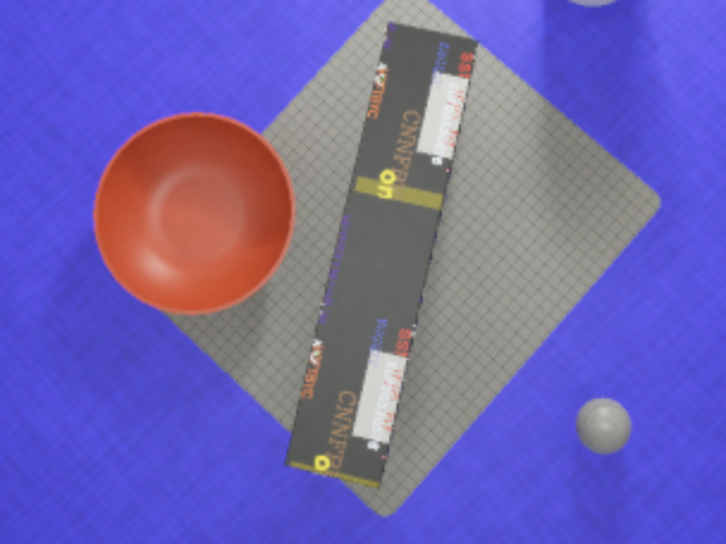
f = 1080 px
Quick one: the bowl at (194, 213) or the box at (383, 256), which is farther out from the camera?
the bowl

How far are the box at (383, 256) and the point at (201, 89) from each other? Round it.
29 cm

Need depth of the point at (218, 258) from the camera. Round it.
83 cm

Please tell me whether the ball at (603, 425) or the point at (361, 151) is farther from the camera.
the ball at (603, 425)

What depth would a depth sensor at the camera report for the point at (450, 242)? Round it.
83 cm

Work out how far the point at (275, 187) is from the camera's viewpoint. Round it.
81 cm

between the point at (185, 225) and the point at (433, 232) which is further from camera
the point at (185, 225)

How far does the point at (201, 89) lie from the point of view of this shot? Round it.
84 cm

